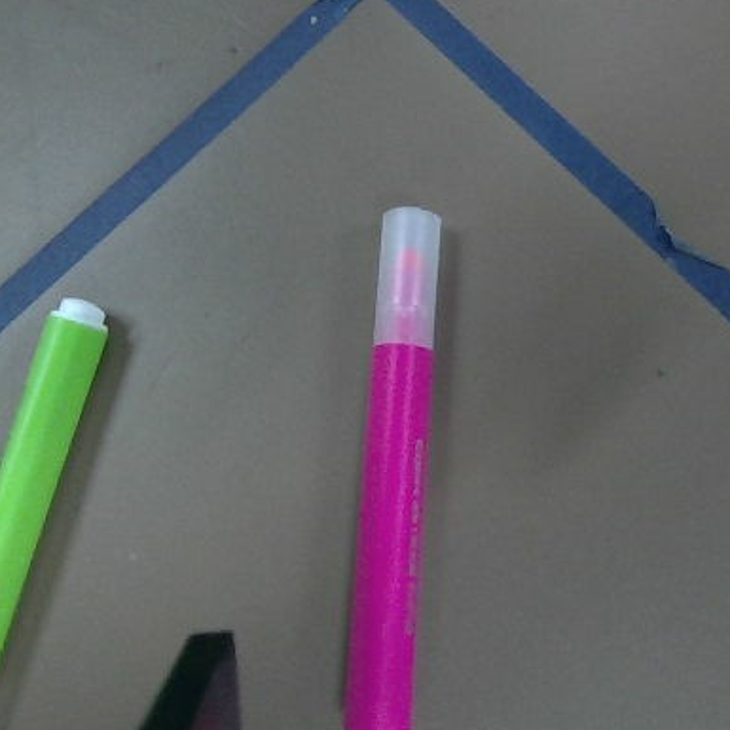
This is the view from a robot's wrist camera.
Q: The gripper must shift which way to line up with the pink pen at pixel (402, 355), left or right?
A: Left.
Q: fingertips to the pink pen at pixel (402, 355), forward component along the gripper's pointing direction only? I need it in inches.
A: 2.3 inches.
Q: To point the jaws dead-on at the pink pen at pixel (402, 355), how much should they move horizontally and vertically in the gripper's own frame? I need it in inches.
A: Left 0.7 inches, up 1.9 inches.
